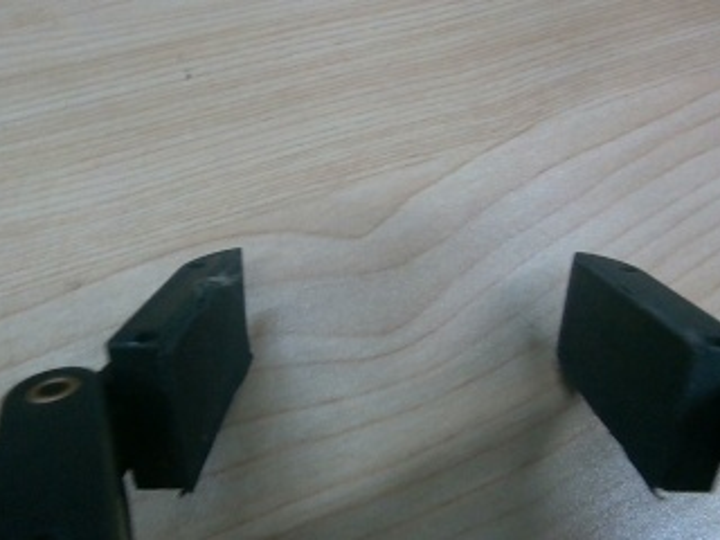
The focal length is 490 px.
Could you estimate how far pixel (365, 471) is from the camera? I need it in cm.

10.0

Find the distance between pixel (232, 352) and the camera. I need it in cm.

8.6

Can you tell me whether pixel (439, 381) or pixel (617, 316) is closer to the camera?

pixel (617, 316)

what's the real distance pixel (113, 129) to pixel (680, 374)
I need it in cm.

14.7

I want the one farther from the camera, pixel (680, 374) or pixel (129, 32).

pixel (129, 32)

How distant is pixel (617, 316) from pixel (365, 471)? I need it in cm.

5.7

